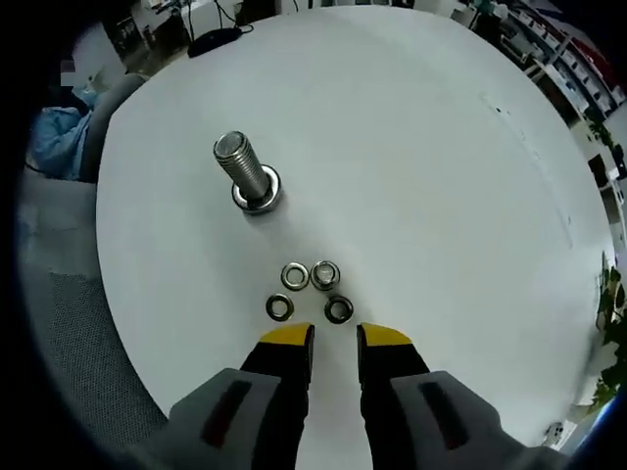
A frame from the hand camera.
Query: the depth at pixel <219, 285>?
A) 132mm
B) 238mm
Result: A)
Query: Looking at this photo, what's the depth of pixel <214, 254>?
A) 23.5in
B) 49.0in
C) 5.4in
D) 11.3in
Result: C)
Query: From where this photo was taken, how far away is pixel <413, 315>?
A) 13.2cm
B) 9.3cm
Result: A)
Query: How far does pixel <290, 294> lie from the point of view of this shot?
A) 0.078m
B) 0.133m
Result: B)
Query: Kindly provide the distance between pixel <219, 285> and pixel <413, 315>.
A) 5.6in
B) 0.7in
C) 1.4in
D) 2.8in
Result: A)
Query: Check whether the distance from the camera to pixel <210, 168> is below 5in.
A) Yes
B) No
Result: B)
